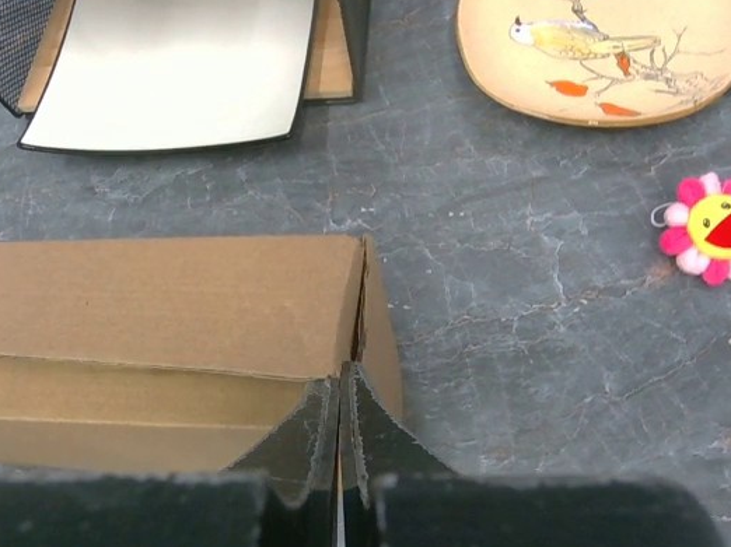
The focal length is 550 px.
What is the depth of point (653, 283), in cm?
33.4
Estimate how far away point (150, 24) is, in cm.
44.6
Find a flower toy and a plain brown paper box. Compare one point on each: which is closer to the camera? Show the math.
Flower toy: at (723, 231), depth ≈ 31.9 cm
Plain brown paper box: at (101, 354), depth ≈ 14.6 cm
Depths: 14.6 < 31.9
Answer: plain brown paper box
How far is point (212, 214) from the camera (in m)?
0.401
